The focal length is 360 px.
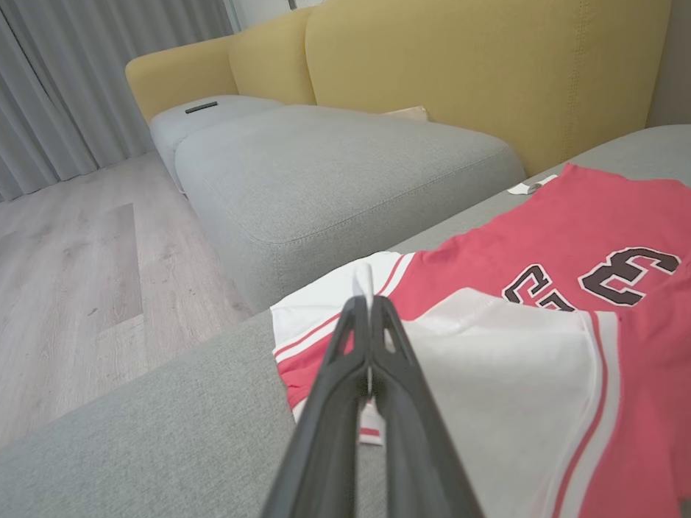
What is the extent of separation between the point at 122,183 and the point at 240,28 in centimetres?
156.2

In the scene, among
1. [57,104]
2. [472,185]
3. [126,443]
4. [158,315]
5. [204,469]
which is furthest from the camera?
[57,104]

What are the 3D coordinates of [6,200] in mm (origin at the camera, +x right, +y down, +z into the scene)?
(-2645, -457, 2862)

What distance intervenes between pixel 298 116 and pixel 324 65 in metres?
0.352

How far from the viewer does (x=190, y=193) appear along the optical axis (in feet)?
3.447

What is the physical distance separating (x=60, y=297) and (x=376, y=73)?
128.9cm

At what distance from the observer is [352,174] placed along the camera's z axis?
0.628m

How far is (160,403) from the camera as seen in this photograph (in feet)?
0.876

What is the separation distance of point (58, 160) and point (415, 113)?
3194 millimetres

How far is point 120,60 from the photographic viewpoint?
2915mm

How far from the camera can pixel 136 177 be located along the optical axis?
8.299 ft

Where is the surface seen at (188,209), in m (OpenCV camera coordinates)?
(-0.741, -0.234, 1.747)

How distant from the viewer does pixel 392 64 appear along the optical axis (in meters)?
0.997

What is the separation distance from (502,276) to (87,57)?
11.879 ft

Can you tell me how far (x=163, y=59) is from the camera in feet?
7.612

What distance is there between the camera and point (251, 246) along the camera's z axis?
1.864ft

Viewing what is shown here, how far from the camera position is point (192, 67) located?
2.362m

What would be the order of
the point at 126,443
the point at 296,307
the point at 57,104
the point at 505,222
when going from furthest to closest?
the point at 57,104
the point at 505,222
the point at 296,307
the point at 126,443

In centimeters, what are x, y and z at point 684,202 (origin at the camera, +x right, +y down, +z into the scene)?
(30.7, -5.2, 30.0)

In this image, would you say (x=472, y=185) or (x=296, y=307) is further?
(x=472, y=185)

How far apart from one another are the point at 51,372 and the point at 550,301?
115.9 cm

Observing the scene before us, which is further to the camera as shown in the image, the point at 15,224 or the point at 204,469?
the point at 15,224

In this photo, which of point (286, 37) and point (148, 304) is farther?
point (286, 37)
